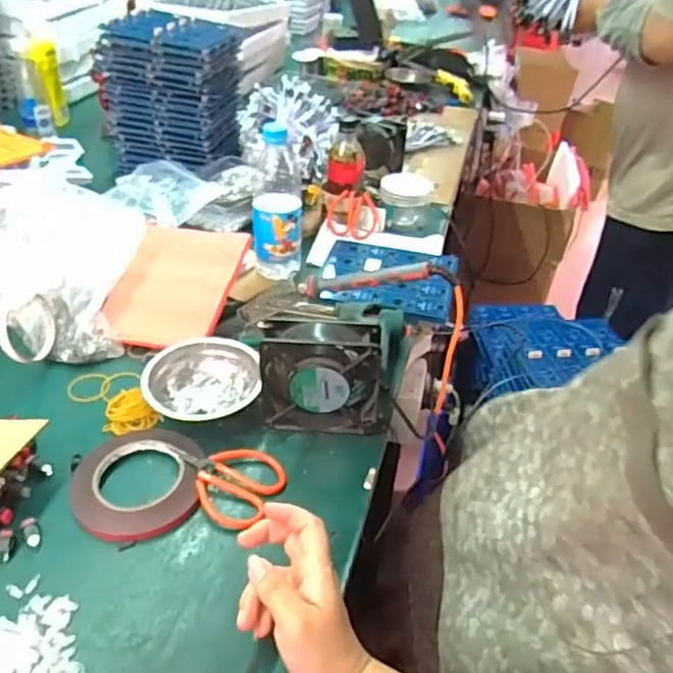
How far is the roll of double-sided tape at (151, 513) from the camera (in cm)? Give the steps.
Edge pixels: (69, 493), (197, 493)
Real size ≈ 12.2 cm
Size in the image = 197 − 69 = 128 px
Focal length ≈ 600 px
Distance from the camera = focal length × real size ÷ size in the image = 600 × 12.2 ÷ 128 = 57.2 cm
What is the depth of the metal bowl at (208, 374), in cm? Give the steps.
Edge pixels: (139, 382), (262, 382)
Real size ≈ 13.8 cm
Size in the image = 262 − 139 = 123 px
Distance from the camera = focal length × real size ÷ size in the image = 600 × 13.8 ÷ 123 = 67.3 cm
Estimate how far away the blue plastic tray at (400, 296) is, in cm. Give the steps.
Edge pixels: (318, 274), (451, 295)
Real size ≈ 19.4 cm
Size in the image = √((451 − 318)² + (295 − 274)²) = 135 px
Distance from the camera = focal length × real size ÷ size in the image = 600 × 19.4 ÷ 135 = 86.2 cm
